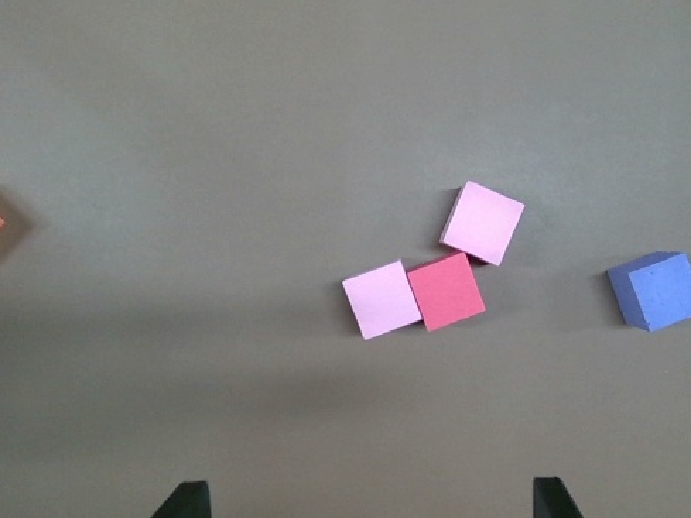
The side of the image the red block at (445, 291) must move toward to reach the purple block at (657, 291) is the right.
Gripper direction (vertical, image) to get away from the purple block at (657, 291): down.
